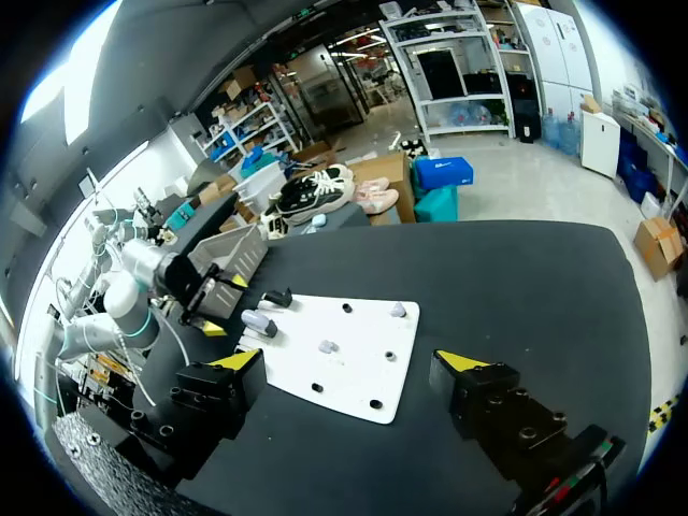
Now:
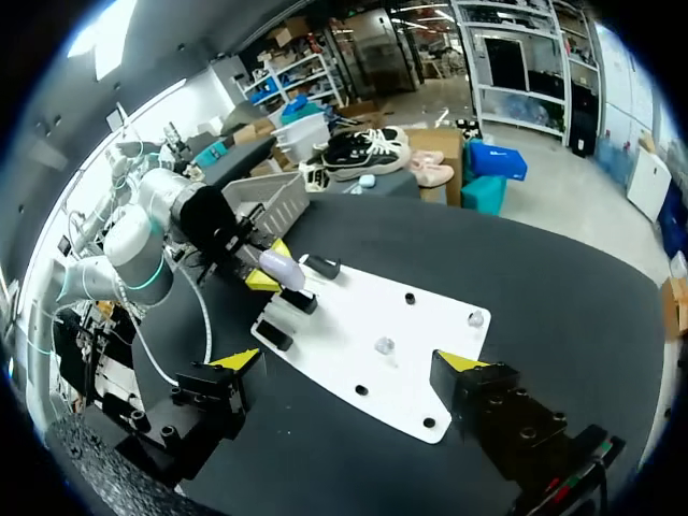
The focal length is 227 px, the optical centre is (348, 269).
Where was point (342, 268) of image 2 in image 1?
[294, 296]
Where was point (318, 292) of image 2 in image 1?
[278, 320]
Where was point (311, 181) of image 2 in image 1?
[272, 229]
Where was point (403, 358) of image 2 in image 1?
[348, 357]
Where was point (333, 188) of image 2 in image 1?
[292, 232]
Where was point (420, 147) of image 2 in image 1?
[366, 178]
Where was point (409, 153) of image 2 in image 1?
[352, 186]
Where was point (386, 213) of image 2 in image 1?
[327, 244]
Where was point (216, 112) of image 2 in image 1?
[180, 172]
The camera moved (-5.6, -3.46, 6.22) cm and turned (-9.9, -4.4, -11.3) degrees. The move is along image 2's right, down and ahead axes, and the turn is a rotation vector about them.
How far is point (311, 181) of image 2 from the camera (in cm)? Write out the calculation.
Match in image 1: (272, 229)
Lens distortion: too large to triangulate
Depth by eye: about 87.6 cm
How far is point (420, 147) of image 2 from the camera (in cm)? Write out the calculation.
Match in image 1: (366, 178)
Lens distortion: too large to triangulate
Depth by eye: about 97.3 cm
